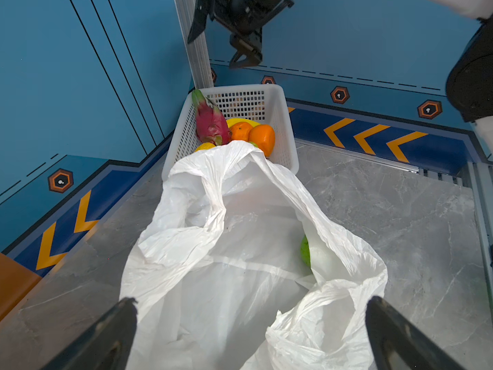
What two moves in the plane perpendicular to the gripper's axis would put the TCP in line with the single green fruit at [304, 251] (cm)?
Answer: 9.5 centimetres to the right / 20.1 centimetres down
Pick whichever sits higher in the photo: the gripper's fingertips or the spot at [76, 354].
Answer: the gripper's fingertips
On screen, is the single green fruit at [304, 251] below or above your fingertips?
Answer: above
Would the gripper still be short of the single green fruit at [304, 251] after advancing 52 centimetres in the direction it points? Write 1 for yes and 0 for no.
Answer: 0
